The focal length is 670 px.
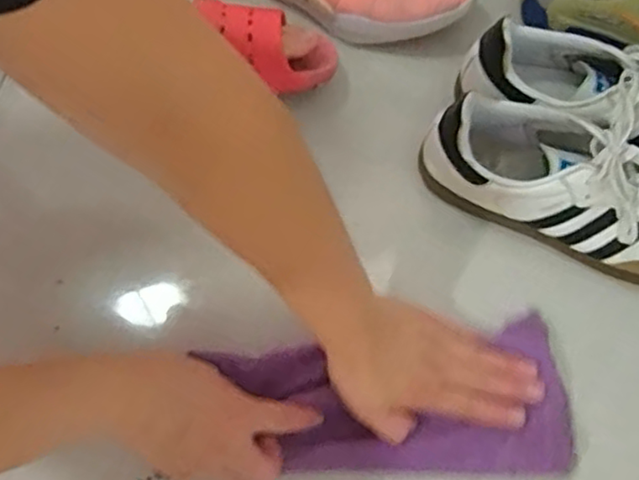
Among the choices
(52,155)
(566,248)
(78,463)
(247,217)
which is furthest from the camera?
(52,155)

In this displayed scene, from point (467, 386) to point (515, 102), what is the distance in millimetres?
246

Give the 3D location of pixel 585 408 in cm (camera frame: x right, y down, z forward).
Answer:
(22.5, 14.2, 55.5)

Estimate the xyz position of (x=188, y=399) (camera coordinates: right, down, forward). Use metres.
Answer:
(-0.089, 0.109, 0.461)

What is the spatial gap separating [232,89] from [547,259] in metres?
0.392

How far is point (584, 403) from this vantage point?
1.828 ft

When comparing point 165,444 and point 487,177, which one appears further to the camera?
point 487,177

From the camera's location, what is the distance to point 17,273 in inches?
23.45

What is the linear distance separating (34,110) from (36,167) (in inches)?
2.33

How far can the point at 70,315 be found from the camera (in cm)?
58.7

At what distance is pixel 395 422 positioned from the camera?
50.9cm

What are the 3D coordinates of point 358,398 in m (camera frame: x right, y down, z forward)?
(0.029, 0.119, 0.500)

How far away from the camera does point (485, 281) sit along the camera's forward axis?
23.67 inches

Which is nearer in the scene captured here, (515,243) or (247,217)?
(247,217)

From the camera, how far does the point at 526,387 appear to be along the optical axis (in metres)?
0.530

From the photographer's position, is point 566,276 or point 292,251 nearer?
point 292,251

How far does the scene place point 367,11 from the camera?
652 mm

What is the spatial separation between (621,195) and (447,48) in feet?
0.782

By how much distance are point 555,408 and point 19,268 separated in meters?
0.470

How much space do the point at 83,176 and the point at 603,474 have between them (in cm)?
52.9

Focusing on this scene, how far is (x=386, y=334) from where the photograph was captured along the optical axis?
501 millimetres

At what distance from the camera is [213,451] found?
45.9 centimetres

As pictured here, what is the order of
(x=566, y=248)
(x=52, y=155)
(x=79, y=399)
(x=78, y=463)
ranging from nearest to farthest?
(x=79, y=399) < (x=78, y=463) < (x=566, y=248) < (x=52, y=155)
